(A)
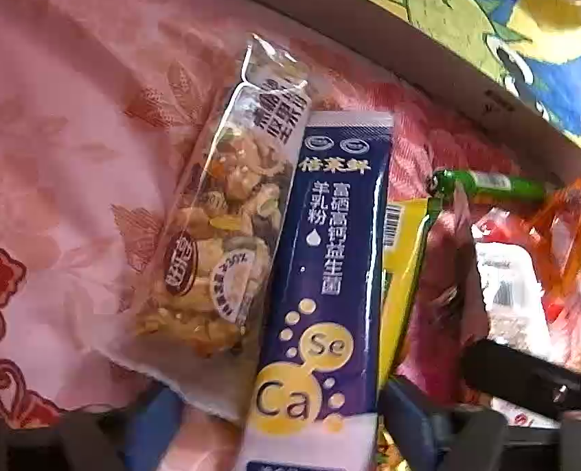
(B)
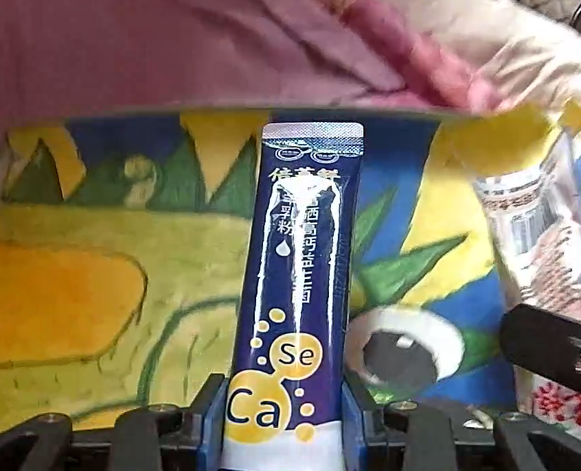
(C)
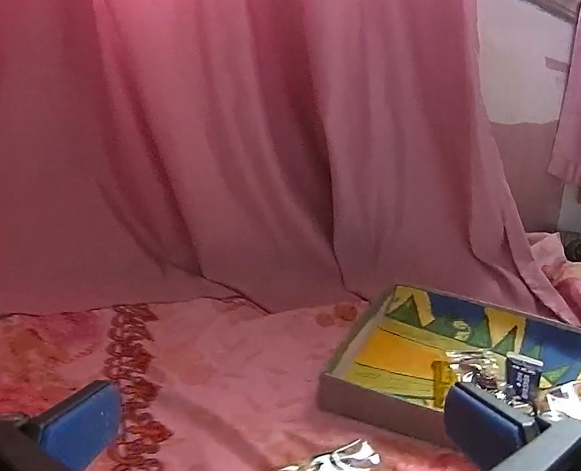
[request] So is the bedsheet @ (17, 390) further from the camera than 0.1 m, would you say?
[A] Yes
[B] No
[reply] A
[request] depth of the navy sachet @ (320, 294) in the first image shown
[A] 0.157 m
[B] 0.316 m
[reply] A
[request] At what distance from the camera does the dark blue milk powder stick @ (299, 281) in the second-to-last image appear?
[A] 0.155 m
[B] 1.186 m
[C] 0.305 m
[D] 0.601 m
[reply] A
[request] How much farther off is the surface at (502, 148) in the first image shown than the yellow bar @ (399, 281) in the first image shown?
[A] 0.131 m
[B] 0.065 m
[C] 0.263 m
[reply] A
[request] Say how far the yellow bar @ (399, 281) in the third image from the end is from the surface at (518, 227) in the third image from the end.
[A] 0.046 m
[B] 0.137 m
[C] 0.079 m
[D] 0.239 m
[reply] B
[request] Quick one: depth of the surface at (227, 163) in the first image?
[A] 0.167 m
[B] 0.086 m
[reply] A
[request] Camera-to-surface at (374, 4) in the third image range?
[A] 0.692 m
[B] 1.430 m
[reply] A
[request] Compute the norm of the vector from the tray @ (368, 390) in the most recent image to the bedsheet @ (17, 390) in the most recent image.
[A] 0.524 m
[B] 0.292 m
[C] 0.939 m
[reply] B
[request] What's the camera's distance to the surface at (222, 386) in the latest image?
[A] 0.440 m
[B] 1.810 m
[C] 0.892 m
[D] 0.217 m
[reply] A
